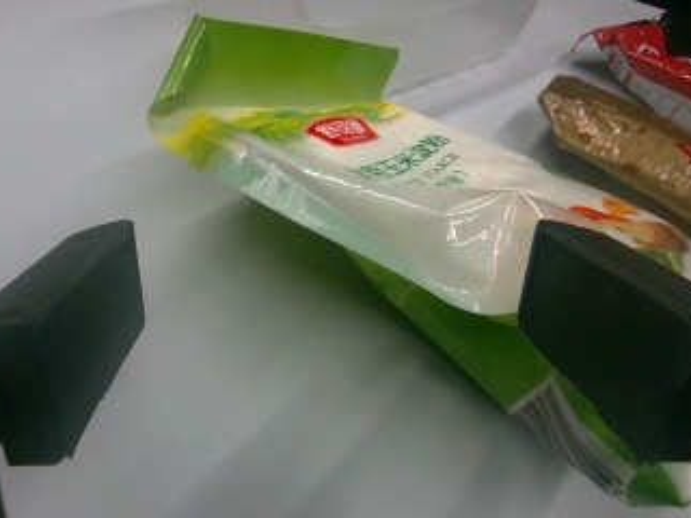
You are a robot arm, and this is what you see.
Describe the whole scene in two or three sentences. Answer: A green and white food packet with Chinese writing and a red logo lies on a pale surface, close to two dark gripper fingers. A brown packet and a red packet are partly visible at the upper right, and a see-through container sits at the back.
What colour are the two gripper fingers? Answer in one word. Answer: Black
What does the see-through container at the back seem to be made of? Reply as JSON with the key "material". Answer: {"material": "plastic"}
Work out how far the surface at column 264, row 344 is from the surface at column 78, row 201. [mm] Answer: 101 millimeters
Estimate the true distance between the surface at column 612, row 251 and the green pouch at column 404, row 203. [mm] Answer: 53 millimeters
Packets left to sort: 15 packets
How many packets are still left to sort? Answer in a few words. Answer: 15 packets
